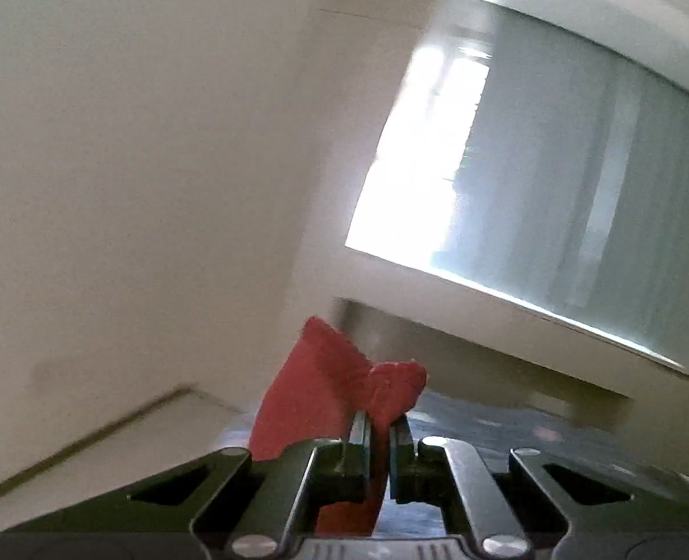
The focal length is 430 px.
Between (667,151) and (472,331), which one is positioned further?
(667,151)

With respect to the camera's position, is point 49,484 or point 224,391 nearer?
point 49,484

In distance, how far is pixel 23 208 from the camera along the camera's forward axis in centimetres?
77.8

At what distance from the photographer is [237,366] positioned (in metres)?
1.797

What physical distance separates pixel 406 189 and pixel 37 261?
170.0cm

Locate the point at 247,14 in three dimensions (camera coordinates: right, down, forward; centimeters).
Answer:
(-37.3, -97.9, 132.6)

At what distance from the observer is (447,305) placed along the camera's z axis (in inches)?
64.78

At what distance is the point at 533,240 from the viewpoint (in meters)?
1.992

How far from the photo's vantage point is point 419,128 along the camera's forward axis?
6.903ft

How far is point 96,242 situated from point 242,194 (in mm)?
793

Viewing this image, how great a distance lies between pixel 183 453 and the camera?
1.348 m

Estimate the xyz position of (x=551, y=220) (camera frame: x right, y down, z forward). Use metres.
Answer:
(1.034, -0.320, 1.971)

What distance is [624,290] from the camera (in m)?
1.896

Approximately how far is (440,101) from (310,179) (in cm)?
89.8

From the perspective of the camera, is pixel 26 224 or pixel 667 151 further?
pixel 667 151

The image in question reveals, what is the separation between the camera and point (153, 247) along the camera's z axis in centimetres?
134.8

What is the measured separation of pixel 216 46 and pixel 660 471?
2045 mm
